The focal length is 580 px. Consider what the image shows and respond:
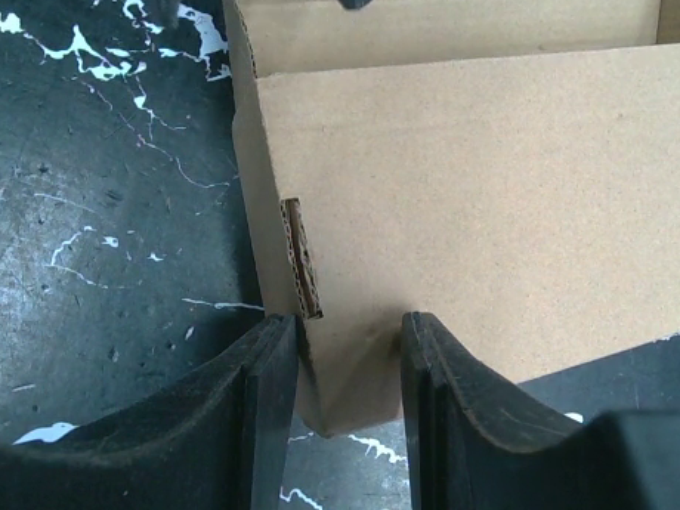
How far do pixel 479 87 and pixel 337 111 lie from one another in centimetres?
4.2

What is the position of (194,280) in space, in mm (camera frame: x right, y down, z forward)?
(-46, 8, 186)

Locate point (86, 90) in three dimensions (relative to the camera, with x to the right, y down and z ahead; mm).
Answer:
(-77, -50, 181)

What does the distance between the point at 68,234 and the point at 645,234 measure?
17.4 cm

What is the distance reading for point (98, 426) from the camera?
7.8cm

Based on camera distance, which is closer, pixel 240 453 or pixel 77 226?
pixel 240 453

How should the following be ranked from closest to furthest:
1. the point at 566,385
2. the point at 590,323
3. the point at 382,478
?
the point at 590,323 < the point at 382,478 < the point at 566,385

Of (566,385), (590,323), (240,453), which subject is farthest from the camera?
(566,385)

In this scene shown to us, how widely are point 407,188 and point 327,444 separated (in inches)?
3.70

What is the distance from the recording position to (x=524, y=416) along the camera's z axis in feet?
0.256

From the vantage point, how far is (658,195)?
0.174 meters

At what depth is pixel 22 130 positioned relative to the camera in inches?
6.90

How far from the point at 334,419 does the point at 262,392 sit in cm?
4.1

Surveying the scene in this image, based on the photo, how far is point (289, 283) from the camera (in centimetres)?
15.1

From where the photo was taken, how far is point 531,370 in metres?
0.161

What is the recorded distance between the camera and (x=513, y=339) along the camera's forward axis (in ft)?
0.524

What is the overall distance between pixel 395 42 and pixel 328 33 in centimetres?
2.4

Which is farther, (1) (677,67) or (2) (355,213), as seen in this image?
(1) (677,67)

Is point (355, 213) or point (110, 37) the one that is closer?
point (355, 213)

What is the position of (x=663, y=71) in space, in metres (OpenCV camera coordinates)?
(0.101, -0.058, 0.176)

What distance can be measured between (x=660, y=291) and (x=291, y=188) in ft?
0.387

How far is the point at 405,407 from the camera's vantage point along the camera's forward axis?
14.2 centimetres

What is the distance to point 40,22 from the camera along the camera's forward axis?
17.8 centimetres
